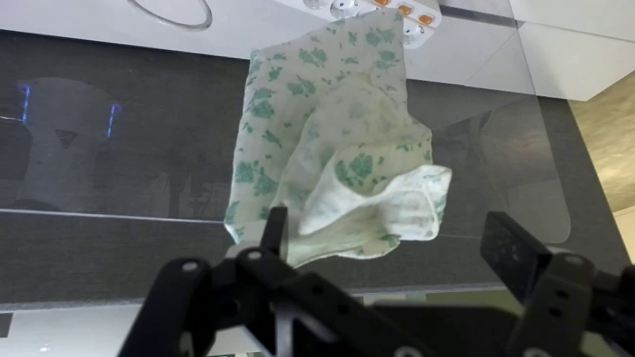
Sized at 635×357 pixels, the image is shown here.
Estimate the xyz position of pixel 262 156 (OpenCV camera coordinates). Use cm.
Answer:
(-3.3, -1.4, 21.3)

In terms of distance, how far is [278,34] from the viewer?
1.997 ft

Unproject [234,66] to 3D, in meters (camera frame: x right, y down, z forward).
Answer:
(-0.155, -0.210, 0.671)

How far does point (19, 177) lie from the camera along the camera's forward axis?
0.51 m

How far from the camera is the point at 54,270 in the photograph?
1.540 ft

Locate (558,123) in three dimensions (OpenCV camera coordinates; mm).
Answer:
(571, -136, 868)

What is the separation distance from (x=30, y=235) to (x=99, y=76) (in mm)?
270

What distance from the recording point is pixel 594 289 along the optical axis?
0.11 meters

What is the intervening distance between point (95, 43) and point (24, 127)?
178 millimetres

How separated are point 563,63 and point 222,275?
2.864 ft

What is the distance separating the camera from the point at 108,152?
0.55 metres

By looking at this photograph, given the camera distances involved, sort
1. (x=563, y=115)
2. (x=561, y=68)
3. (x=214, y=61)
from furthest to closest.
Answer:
(x=563, y=115), (x=561, y=68), (x=214, y=61)

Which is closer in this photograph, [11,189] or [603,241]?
[11,189]

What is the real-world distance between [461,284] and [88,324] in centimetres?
58.4

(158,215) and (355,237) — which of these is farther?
(158,215)

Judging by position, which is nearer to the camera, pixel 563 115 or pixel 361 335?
pixel 361 335

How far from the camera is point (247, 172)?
20.8cm

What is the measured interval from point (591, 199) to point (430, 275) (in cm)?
47.0

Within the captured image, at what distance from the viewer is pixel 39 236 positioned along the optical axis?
481 mm

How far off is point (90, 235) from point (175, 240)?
0.11 metres

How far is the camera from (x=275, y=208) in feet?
0.50

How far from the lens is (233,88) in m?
0.66

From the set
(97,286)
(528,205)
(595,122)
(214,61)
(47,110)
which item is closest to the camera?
(528,205)
